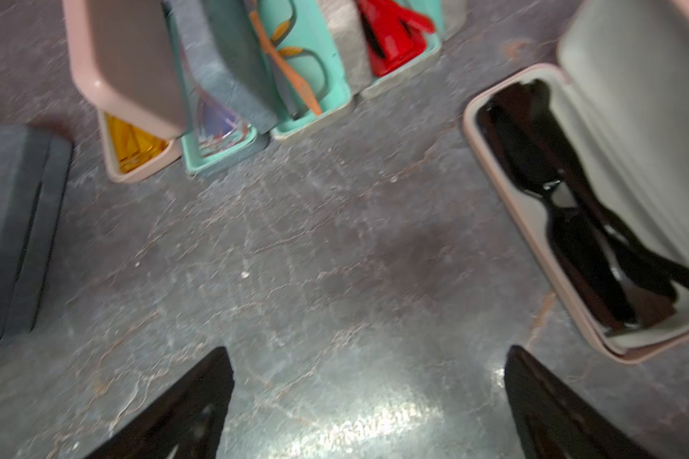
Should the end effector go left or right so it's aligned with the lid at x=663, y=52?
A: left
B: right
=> B
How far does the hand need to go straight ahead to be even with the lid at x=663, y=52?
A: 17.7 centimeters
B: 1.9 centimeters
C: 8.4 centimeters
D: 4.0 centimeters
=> C
